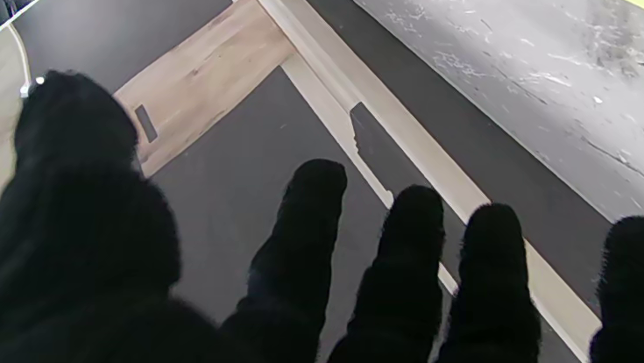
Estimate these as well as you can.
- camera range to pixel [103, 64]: 0.886 m
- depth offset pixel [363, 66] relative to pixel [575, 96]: 0.318 m
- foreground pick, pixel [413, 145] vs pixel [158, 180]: Pixel [413, 145]
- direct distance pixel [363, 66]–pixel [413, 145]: 0.147 m
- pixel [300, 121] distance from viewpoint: 0.676 m
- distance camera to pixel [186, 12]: 0.852 m
